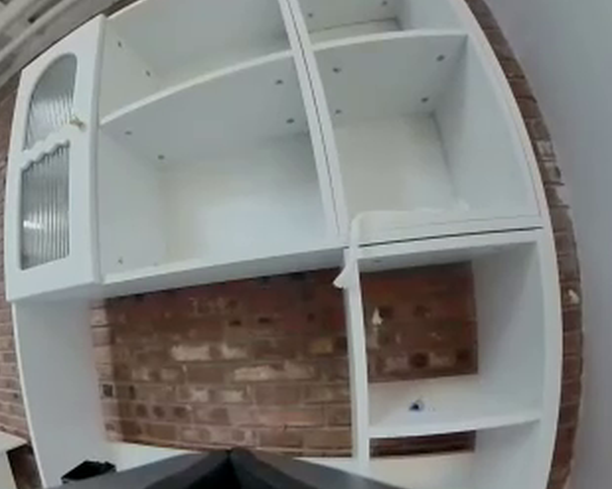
Question: How far does the camera sit from pixel (387, 344) in centimetres? Use a full sentence.
Answer: Looking through the camera, pixel (387, 344) is about 66.9 centimeters away.

Question: How far does the camera sit from pixel (202, 69) in centimetres? Use a full sentence.
Answer: Looking through the camera, pixel (202, 69) is about 74.8 centimeters away.

Question: How far does the camera sit from pixel (154, 359) in centimetres? Use a full sentence.
Answer: Looking through the camera, pixel (154, 359) is about 71.4 centimeters away.

Question: How far does the camera sit from pixel (488, 478) in centimetres? Use a full sentence.
Answer: Looking through the camera, pixel (488, 478) is about 45.7 centimeters away.

Question: How far does the camera sit from pixel (346, 170) in centimetres? Use a full sentence.
Answer: Looking through the camera, pixel (346, 170) is about 67.4 centimeters away.

Question: How far does the camera sit from pixel (484, 448) in centimetres? Use a full sentence.
Answer: Looking through the camera, pixel (484, 448) is about 49.8 centimeters away.

Question: distance from camera to pixel (0, 357) in centimetres? Use a full sentence.
Answer: Pixel (0, 357) has a depth from the camera of 78.2 centimeters.

Question: How far apart, point to point, are pixel (346, 170) and pixel (387, 344) in centimetres? Use a full sentence.
Answer: The distance separating pixel (346, 170) and pixel (387, 344) is roughly 39.6 centimeters.

